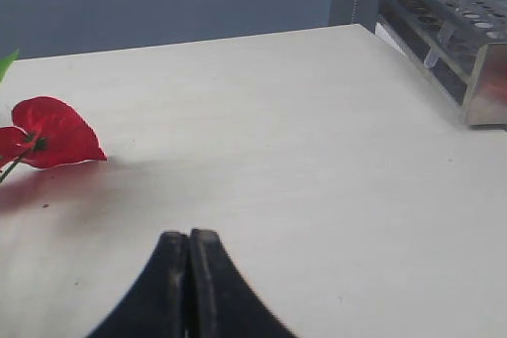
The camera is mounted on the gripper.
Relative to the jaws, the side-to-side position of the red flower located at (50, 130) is eleven centimetres to the left.
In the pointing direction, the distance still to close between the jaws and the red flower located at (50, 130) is twenty-seven centimetres.
